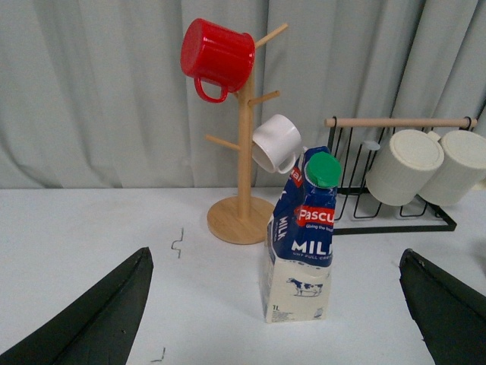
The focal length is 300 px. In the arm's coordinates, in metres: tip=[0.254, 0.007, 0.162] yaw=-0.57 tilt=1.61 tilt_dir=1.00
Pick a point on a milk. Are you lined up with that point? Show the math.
Milk: at (300, 252)
Where the gripper would land, going straight down: below the picture
Gap right in the picture ≈ 0.050 m
Gap up in the picture ≈ 0.144 m
Picture right, in the arm's axes = (cos(yaw), sin(yaw)) = (cos(-0.57), sin(-0.57)) = (0.842, -0.540)
Picture up, in the arm's axes = (-sin(yaw), cos(yaw)) = (0.540, 0.842)
Move = gap right × picture right + gap up × picture up = 0.050 × (0.842, -0.540) + 0.144 × (0.540, 0.842) = (0.120, 0.094) m
New position = tip + move = (0.254, 0.007) + (0.120, 0.094) = (0.374, 0.101) m
Distance to move = √(0.120² + 0.094²) = 0.152 m
Lined up (within 0.02 m)? 0.152 ≥ 0.02, so no
